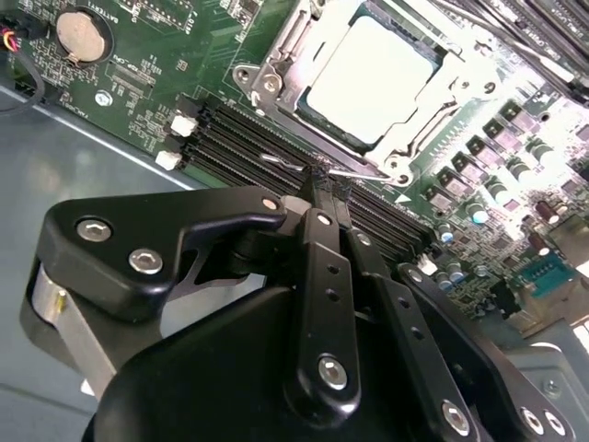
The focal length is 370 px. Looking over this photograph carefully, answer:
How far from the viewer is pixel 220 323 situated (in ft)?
0.233

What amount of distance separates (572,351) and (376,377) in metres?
0.174

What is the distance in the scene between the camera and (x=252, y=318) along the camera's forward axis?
75 mm

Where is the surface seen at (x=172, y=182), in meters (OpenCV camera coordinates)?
(-0.062, -0.019, 0.189)

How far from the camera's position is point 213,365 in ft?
0.203

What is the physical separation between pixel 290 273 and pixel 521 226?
0.535ft

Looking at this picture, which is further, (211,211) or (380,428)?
(211,211)

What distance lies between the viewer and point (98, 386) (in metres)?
0.065

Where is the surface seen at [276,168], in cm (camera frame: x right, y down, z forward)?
(-0.8, -2.6, 18.6)

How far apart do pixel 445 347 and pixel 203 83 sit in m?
0.145

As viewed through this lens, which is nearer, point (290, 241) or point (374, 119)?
point (290, 241)

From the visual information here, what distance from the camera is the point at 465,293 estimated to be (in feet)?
0.767

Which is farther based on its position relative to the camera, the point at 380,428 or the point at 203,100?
the point at 203,100

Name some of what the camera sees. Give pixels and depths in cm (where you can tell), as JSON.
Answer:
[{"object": "thin wire locking lever", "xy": [281, 162]}, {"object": "cpu cover", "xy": [275, 52], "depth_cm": 15.2}]

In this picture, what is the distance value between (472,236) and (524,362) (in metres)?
0.070

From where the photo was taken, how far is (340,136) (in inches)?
6.88

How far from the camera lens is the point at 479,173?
6.96 inches

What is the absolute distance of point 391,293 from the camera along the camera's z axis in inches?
3.70
